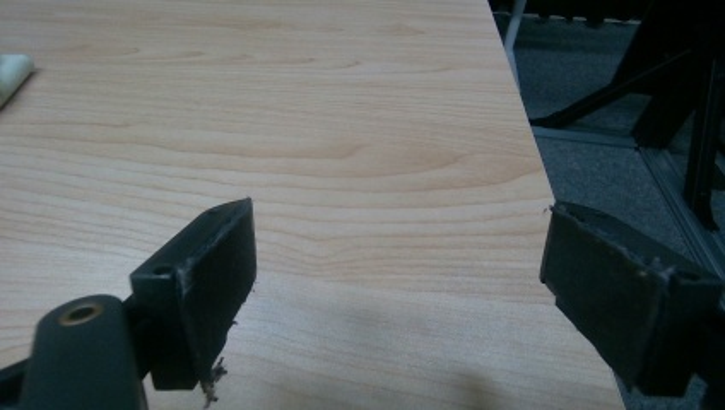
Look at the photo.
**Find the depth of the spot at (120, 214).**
It's about 16.4 centimetres away.

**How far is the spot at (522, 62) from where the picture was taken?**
Roughly 157.2 centimetres.

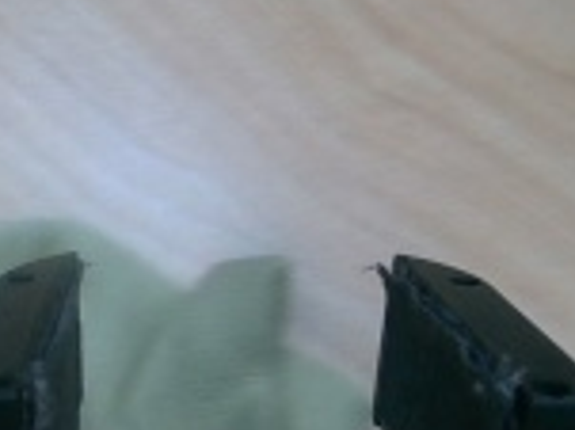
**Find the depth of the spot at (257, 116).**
It's about 20.2 centimetres away.

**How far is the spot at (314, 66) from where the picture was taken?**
Roughly 21.2 centimetres.

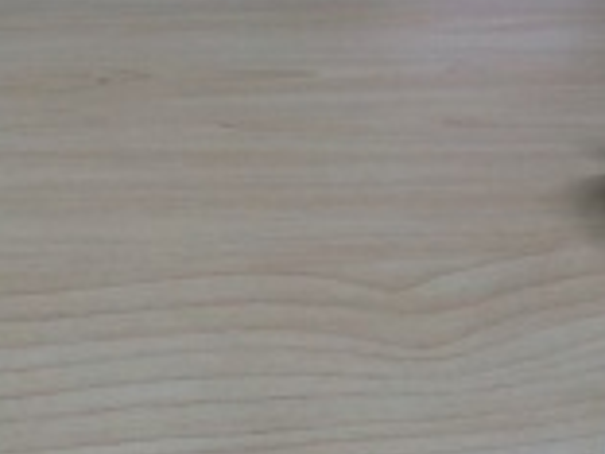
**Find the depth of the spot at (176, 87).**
It's about 35.5 centimetres away.

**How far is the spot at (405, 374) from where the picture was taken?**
Roughly 21.2 centimetres.

